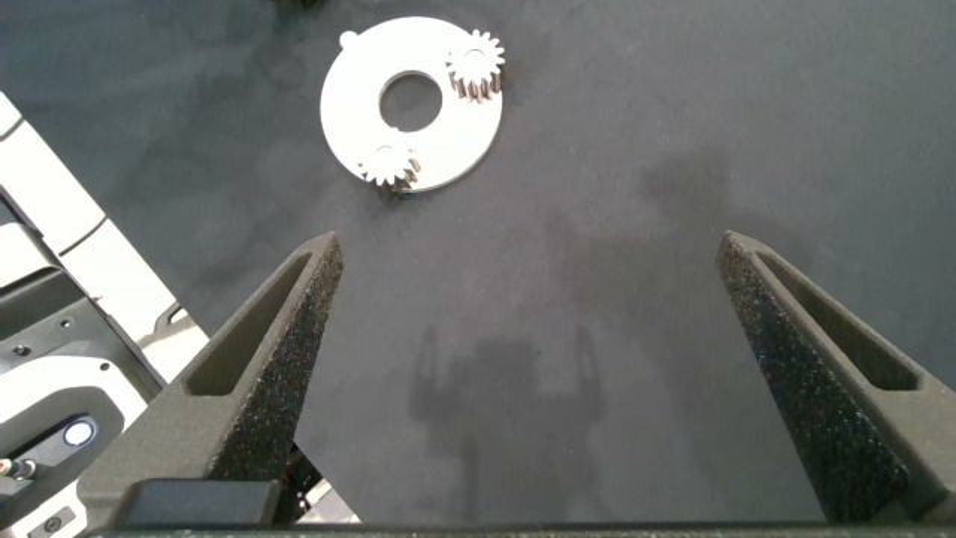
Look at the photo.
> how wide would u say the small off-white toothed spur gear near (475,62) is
About 4 cm
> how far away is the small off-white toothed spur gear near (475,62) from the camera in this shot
About 35 cm
